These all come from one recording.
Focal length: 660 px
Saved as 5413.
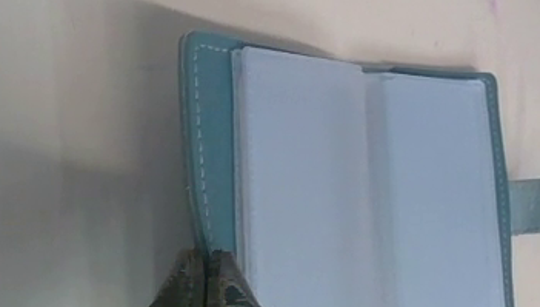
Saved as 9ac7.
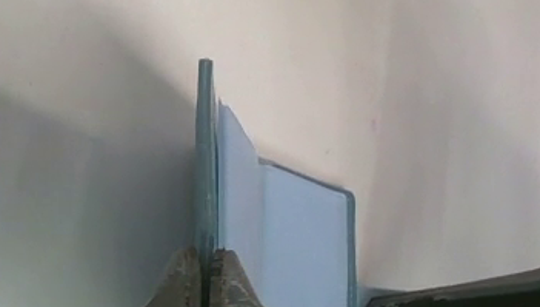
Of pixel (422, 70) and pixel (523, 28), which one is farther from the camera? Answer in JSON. {"estimate": "pixel (523, 28)"}
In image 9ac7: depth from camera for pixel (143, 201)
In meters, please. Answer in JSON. {"estimate_m": 0.196}
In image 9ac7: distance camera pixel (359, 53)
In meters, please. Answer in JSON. {"estimate_m": 0.308}
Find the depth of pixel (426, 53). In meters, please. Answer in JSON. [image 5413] {"estimate_m": 0.247}
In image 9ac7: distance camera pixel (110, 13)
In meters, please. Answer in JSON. {"estimate_m": 0.191}
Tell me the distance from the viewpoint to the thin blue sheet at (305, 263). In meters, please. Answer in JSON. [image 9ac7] {"estimate_m": 0.255}
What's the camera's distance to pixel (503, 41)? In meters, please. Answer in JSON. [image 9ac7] {"estimate_m": 0.475}
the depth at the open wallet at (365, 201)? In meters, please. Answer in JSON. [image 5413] {"estimate_m": 0.203}
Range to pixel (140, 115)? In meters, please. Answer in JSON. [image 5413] {"estimate_m": 0.168}
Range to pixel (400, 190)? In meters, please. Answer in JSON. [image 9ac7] {"estimate_m": 0.334}
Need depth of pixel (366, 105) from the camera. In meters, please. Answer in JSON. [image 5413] {"estimate_m": 0.207}
